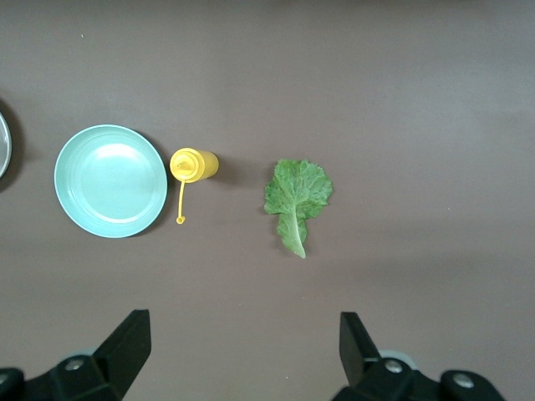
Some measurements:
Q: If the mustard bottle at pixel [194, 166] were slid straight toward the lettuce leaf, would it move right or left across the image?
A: Right.
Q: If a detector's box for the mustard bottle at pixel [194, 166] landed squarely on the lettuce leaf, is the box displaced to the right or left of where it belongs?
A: Right.
